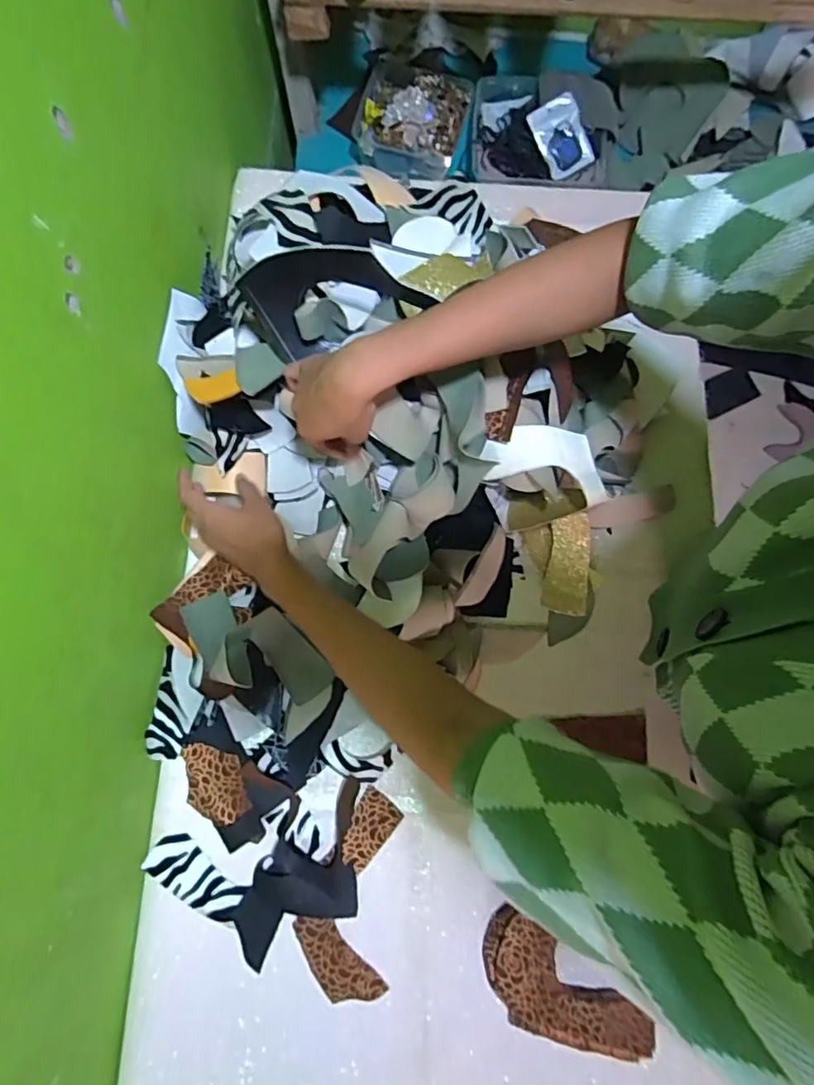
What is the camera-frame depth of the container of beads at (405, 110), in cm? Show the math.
Opposite edges: (430, 67), (395, 175)
Actual size parallel to the image plane: about 18.1 cm
Apparent size = sqrt((430 - 395)^2 + (175 - 67)^2) = 114 px
Focal length: about 550 px
Depth = focal length * actual size / apparent size = 550 * 18.1 / 114 = 87.3 cm
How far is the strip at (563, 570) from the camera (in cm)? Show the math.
Opposite edges: (570, 514), (564, 614)
Actual size parallel to the image plane: about 11.5 cm
Apparent size = sqrt((570 - 564)^2 + (614 - 514)^2) = 100 px
Depth = focal length * actual size / apparent size = 550 * 11.5 / 100 = 63.2 cm
